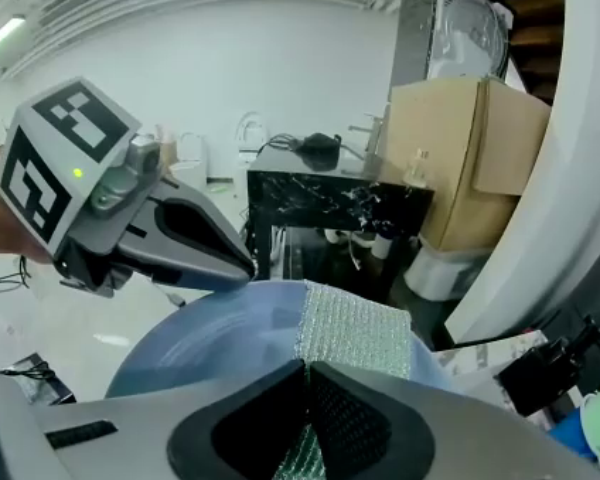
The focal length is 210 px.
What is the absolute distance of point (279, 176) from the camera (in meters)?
0.50

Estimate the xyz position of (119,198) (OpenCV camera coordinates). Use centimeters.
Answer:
(-11.8, -2.8, 11.6)

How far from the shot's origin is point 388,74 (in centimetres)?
219.3

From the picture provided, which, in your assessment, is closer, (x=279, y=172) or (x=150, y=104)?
(x=279, y=172)

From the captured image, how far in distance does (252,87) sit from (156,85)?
4.035 ft

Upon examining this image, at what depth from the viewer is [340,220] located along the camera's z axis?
57.2cm

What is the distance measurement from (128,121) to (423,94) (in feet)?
2.42

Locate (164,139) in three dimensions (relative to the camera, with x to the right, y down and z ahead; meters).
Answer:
(-1.751, -1.322, 2.411)

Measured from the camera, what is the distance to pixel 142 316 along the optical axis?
1.05 metres

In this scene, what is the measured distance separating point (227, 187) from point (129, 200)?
2.72 meters

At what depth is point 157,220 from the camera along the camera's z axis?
14.1 centimetres

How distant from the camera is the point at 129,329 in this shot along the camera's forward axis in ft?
3.19

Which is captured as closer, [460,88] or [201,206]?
[201,206]

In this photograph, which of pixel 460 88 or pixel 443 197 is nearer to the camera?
pixel 460 88

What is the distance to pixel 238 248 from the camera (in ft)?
0.59

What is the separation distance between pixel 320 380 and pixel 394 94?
969 millimetres

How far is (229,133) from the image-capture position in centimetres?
249.2
